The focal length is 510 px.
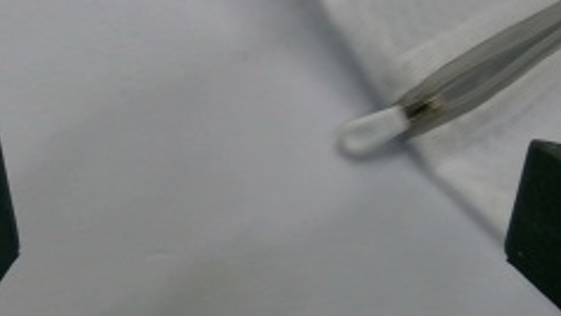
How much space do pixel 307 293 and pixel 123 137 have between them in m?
0.07

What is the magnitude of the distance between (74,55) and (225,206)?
0.251 feet

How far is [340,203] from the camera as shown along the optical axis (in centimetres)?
15.7

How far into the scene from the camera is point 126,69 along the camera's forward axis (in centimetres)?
17.0

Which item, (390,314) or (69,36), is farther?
(69,36)

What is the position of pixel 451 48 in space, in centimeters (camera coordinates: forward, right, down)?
(18.3, 5.8, -3.8)

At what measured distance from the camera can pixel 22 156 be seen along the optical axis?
153 millimetres

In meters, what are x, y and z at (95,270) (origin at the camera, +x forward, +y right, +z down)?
(0.140, -0.053, 0.032)

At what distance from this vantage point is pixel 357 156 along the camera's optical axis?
0.541ft

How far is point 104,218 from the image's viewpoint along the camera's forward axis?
0.15 metres

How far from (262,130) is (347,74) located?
0.122 ft

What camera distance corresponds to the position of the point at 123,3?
0.18 metres

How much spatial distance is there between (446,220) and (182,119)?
0.09 m

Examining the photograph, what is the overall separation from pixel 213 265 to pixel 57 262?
45 mm

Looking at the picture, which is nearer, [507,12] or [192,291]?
[192,291]

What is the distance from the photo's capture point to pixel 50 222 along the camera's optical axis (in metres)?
0.14

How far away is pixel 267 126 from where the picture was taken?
0.17 m

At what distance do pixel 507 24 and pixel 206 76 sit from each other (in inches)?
4.29

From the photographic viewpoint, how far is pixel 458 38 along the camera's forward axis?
7.32 inches

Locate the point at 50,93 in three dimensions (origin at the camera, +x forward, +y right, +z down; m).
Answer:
(0.164, -0.077, -0.022)

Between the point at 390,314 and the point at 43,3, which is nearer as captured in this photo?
the point at 390,314
